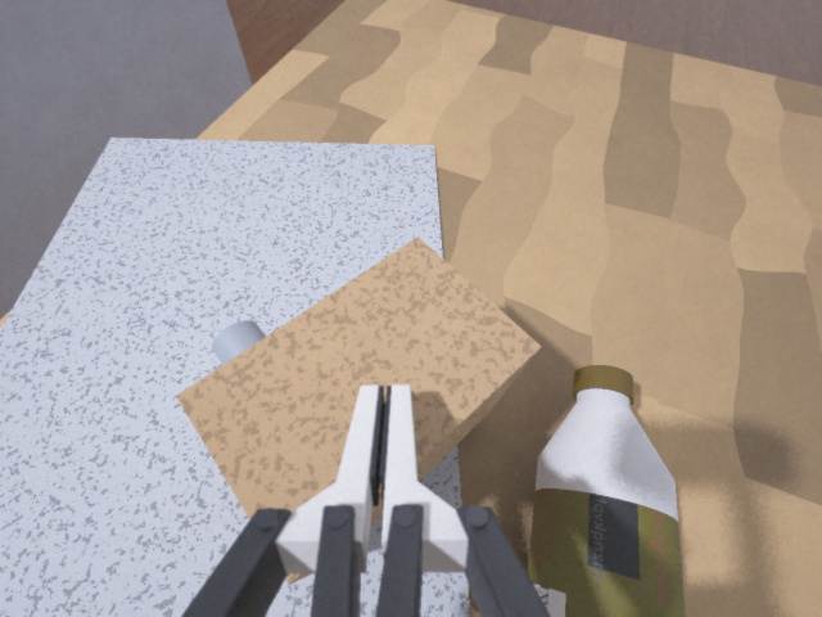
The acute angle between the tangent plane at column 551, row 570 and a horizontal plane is 61 deg.
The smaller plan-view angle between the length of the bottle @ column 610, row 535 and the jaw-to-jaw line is 75 deg.
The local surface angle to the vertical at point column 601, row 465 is 65 deg.
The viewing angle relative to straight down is 30 deg.
